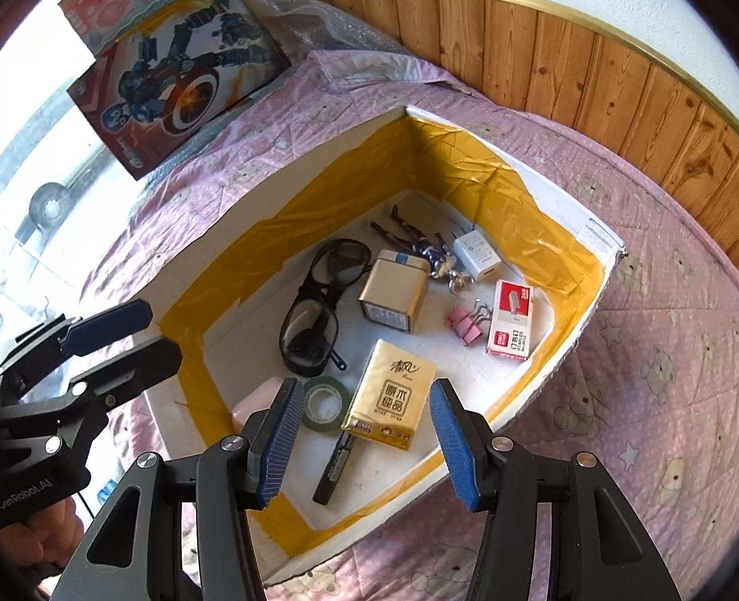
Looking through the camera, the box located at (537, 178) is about 18 cm away.
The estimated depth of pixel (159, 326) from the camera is 21 cm.
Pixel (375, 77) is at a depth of 47 cm.
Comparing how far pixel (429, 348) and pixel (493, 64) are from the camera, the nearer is pixel (429, 348).
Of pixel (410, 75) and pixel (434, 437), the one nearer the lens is pixel (434, 437).
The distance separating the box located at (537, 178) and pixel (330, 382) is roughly 23 cm.
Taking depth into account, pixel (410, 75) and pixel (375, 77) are 7 cm apart.
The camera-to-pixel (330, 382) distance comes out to 25 cm.
